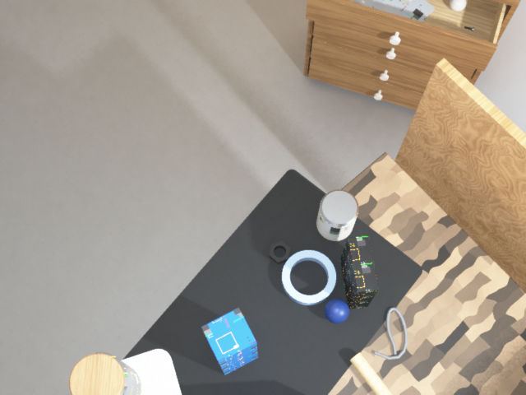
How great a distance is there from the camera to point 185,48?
8.530ft

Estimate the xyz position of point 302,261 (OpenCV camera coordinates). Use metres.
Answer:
(0.078, 0.127, 1.518)

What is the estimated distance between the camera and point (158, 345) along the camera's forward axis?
1467 millimetres

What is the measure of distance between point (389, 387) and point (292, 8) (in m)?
1.58

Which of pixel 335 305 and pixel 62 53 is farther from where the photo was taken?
pixel 62 53

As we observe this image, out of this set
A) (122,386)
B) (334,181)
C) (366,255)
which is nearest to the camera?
(122,386)

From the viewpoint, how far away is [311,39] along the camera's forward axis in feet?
7.66

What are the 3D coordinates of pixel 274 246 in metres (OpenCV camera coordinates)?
(0.024, 0.097, 1.508)

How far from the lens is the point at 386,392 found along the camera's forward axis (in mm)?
1413

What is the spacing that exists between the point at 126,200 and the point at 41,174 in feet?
0.97

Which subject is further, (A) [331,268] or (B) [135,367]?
(A) [331,268]

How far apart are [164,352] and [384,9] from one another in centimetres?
116.6

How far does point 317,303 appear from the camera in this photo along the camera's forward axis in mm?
1483

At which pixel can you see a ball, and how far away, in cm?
(336,311), 143.9 cm

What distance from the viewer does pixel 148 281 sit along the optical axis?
92.15 inches

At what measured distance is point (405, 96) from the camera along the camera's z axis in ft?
8.02

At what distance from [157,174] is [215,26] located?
0.57 meters

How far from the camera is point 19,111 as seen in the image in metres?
2.53
